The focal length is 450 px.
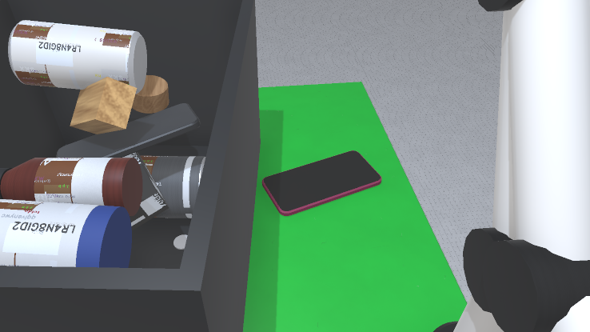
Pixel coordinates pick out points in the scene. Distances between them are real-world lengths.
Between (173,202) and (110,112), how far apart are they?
0.13 m

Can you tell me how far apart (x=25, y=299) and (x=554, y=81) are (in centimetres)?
30.4

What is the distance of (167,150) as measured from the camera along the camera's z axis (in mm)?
645

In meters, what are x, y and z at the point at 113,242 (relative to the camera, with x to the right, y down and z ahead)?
(-0.128, 0.053, 0.310)

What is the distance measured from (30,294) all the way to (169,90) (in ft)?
1.33

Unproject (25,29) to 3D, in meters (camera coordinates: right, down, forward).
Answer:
(-0.268, -0.136, 0.440)

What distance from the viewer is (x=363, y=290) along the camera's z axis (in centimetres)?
47.9

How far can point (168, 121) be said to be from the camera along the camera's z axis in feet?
1.58

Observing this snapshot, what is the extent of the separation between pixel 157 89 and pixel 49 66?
11.0 centimetres

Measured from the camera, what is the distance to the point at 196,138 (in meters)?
0.65

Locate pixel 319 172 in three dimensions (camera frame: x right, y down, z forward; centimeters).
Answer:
(3.3, 0.9, 60.9)

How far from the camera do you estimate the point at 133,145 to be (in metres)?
0.45

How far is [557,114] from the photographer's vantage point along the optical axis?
24.6cm

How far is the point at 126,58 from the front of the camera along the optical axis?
0.45m

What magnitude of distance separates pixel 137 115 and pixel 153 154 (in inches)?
2.33

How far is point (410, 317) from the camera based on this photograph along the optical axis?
0.46 metres

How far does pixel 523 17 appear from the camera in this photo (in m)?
0.26
